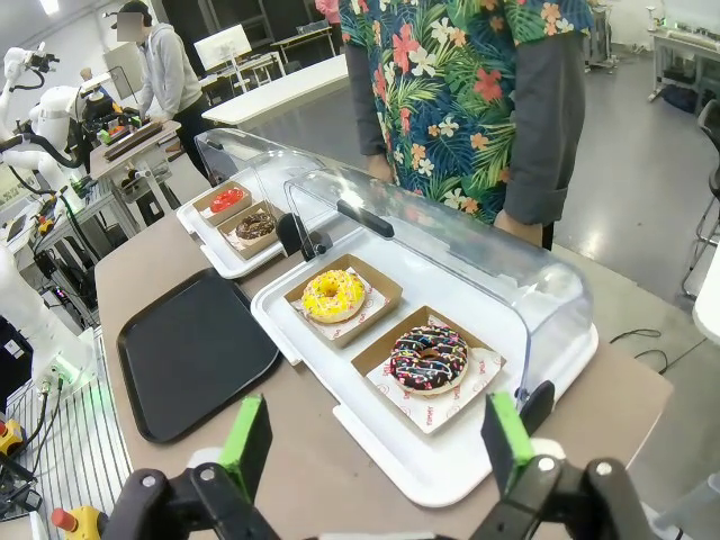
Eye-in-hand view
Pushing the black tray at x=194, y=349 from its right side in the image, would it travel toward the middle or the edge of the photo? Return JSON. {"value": "the edge"}
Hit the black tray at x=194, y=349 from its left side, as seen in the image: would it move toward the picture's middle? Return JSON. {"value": "yes"}
